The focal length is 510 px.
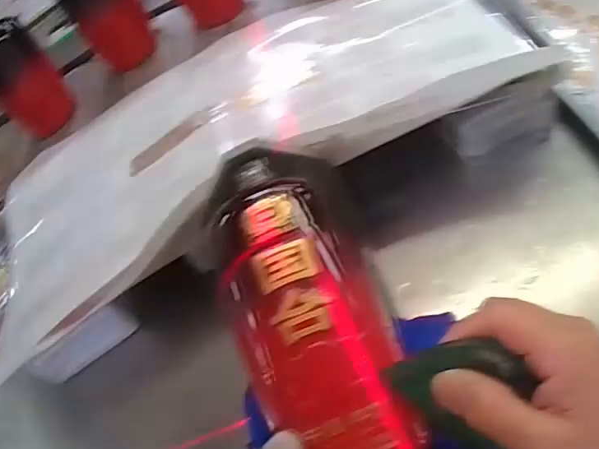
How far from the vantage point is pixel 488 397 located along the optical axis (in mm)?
196

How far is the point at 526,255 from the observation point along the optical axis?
0.351 metres

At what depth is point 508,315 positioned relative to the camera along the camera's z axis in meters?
0.202

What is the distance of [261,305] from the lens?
24.7 cm

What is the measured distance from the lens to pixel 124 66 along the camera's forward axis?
1.952ft

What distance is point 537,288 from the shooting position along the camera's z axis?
0.333 metres

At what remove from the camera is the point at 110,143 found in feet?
1.605
